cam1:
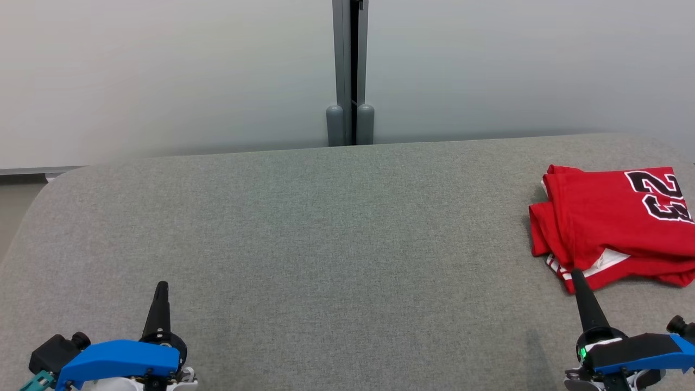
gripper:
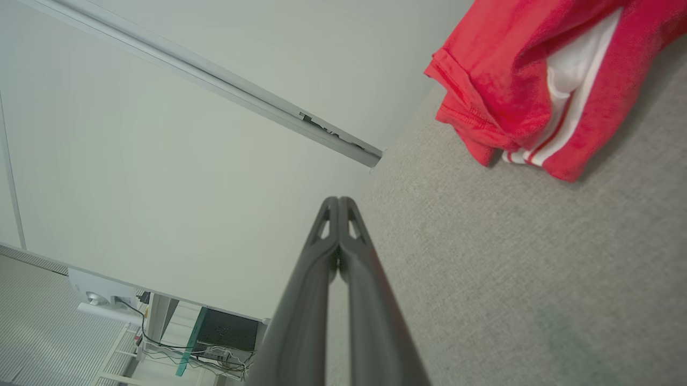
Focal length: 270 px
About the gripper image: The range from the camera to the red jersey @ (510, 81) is 15.2 centimeters.
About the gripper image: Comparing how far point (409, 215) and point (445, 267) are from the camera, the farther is point (409, 215).
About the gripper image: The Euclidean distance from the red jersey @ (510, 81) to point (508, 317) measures 14.3 centimeters.
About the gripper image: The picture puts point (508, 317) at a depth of 15.8 centimeters.
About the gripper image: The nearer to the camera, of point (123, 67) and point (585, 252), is point (585, 252).
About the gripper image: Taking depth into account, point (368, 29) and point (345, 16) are 5.8 centimeters apart.
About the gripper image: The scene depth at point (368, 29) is 59.2 centimeters.
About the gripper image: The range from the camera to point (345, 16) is 57.8 centimeters.
